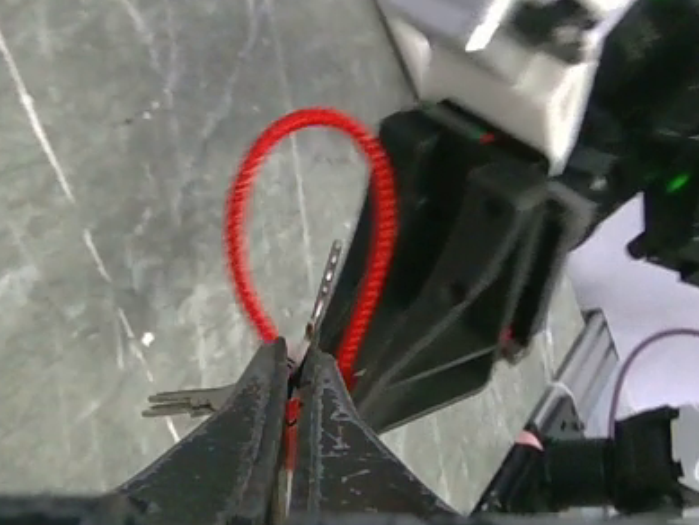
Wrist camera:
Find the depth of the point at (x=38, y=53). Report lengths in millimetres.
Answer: 372
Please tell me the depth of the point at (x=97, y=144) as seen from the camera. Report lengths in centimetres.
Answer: 39.0
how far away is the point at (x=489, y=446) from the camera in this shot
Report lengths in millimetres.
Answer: 662
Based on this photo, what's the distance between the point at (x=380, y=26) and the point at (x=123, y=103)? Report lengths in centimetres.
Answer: 30.5
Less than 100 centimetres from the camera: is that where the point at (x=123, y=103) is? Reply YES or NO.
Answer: YES
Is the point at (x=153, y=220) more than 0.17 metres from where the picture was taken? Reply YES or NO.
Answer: YES
